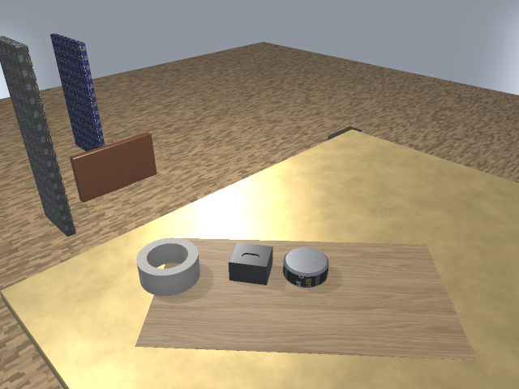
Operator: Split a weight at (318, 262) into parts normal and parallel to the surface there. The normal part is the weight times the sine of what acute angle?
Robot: approx. 90 degrees
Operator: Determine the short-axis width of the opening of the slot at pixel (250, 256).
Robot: approx. 2 cm
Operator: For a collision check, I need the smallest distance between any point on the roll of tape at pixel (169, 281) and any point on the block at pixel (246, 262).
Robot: approx. 6 cm
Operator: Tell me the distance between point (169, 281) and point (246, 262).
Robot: approx. 14 cm
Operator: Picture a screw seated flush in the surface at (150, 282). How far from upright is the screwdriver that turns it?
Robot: approx. 90 degrees
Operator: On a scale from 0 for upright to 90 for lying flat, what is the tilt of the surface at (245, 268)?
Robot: approx. 1 degree
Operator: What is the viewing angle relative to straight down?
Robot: approx. 60 degrees
